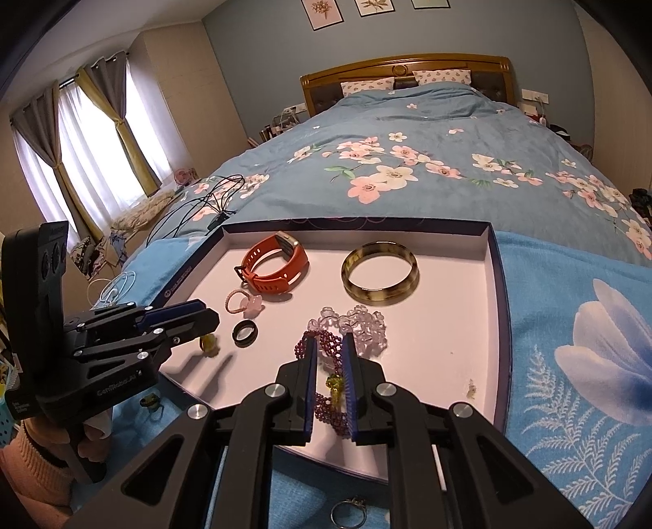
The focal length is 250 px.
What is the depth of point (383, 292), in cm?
17.7
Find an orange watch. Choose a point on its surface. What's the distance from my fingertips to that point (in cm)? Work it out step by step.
Where the fingertips would meet: pixel (329, 350), depth ≈ 12.9 cm
Orange watch: pixel (275, 283), depth ≈ 20.8 cm
Ahead = object depth − fingertip depth = 20.8 − 12.9 = 7.9 cm
Right of the fingertips ≈ -4.5 cm
Down from the fingertips ≈ -3.5 cm
Straight-line distance = √(ahead² + right² + down²) = √(7.9² + (-4.5)² + (-3.5)²) = 9.7 cm
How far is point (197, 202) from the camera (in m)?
0.841
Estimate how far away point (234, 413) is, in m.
0.070
